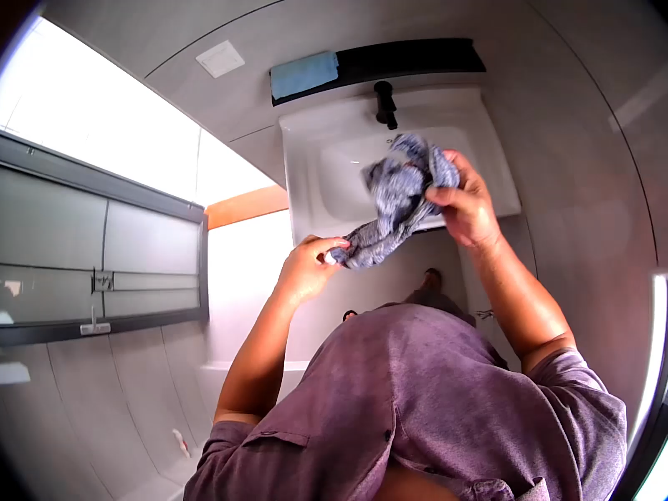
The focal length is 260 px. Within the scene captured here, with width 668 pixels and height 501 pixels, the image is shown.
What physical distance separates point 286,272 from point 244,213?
1.468 m

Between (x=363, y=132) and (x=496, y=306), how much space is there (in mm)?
578

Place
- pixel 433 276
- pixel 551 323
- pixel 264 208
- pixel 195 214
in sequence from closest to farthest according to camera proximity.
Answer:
pixel 551 323, pixel 433 276, pixel 195 214, pixel 264 208

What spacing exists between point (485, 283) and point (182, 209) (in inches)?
62.93

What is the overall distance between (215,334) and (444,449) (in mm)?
1754

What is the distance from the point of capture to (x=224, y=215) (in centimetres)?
168.3

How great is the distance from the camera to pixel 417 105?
2.161 ft

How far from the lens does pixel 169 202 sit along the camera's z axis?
1.281 m

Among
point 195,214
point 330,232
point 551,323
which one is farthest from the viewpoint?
point 195,214

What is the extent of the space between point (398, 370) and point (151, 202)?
55.44 inches

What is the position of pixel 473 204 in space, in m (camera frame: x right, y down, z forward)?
(0.167, -0.058, 0.275)

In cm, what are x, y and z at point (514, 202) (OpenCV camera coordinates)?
(47.1, -13.4, 54.6)

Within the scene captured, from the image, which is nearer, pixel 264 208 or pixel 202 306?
pixel 202 306

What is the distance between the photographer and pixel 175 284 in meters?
1.286

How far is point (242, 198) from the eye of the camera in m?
1.715

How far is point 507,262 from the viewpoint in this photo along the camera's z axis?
0.299m

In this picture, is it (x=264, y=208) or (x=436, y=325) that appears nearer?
(x=436, y=325)

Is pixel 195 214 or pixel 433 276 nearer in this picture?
pixel 433 276

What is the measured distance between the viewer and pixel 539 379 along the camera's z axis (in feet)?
0.624

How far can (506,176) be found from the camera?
554 mm

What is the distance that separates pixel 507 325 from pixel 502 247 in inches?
4.81

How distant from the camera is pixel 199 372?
141.2 cm

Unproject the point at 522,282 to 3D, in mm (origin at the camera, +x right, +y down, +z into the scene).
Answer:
(266, 43, 290)
